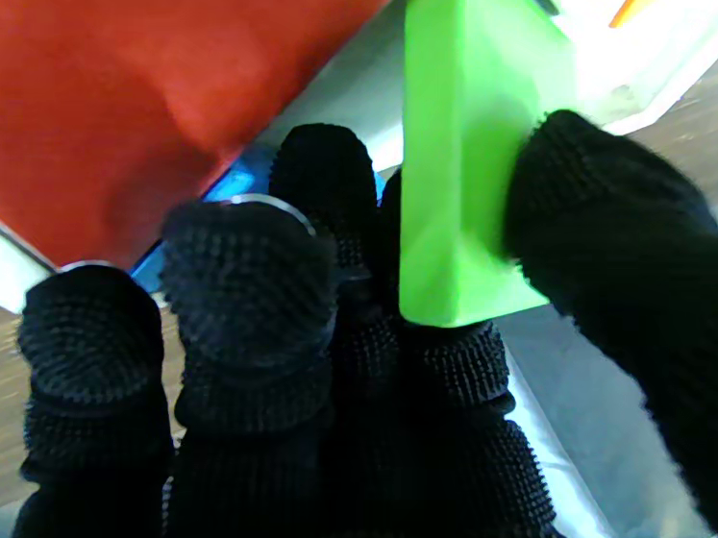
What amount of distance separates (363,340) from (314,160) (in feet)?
0.11

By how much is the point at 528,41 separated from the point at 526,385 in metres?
0.37

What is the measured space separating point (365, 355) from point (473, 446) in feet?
0.09

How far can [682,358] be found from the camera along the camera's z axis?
0.06 meters

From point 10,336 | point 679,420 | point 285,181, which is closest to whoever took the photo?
point 679,420

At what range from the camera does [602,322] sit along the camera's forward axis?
7.1 cm

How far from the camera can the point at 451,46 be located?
0.239 feet

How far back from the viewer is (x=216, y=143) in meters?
0.07

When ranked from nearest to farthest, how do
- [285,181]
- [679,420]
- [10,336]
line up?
[679,420], [285,181], [10,336]

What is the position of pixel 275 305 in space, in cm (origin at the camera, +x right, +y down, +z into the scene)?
(-1.0, 0.4, 6.3)

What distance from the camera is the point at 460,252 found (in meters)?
0.08

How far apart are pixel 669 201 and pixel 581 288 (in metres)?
0.02

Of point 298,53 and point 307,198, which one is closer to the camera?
point 298,53

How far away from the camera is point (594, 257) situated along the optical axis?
70 mm

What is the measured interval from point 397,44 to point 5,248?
6.5 cm

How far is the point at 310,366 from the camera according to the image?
0.08 m

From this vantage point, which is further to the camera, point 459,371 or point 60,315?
point 459,371

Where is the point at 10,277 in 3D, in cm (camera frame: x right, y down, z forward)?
(-5.3, 0.1, 7.5)

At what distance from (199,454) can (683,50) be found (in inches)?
5.19

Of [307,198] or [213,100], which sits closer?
[213,100]

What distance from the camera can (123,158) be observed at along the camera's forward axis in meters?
0.06

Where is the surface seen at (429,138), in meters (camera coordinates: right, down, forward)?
(0.010, -0.019, 0.077)

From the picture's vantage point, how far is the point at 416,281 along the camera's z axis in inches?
3.19
